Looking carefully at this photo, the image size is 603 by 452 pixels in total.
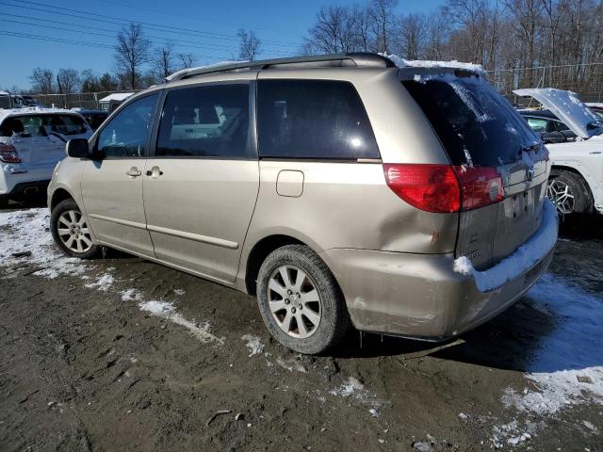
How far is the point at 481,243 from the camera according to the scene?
2570 millimetres

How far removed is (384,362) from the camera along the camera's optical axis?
304 centimetres

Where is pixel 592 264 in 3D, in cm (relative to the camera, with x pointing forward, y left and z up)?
(467, -287, -38)

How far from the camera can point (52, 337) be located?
3471 mm

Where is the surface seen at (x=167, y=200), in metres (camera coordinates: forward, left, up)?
(3.70, 1.05, 0.20)

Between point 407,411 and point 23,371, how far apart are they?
2401 mm

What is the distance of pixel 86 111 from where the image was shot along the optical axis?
16719mm

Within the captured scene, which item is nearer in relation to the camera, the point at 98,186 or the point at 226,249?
the point at 226,249

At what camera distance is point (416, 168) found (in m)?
2.43

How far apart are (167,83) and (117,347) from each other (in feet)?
7.24

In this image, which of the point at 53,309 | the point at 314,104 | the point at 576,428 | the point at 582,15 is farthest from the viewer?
the point at 582,15

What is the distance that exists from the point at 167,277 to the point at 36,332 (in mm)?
1300

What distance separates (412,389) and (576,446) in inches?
32.9

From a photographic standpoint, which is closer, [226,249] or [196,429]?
[196,429]

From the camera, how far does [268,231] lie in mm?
3016

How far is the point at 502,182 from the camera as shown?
8.57 ft

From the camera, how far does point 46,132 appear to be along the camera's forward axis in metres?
8.38

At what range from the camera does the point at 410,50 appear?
153 feet

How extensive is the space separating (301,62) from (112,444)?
8.11 feet

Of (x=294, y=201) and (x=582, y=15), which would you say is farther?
(x=582, y=15)

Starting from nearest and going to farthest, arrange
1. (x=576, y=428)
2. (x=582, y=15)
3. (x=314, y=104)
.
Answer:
(x=576, y=428) → (x=314, y=104) → (x=582, y=15)

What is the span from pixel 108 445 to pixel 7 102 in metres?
29.4

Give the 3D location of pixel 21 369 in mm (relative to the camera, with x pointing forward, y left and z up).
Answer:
(3045, 1805, -925)
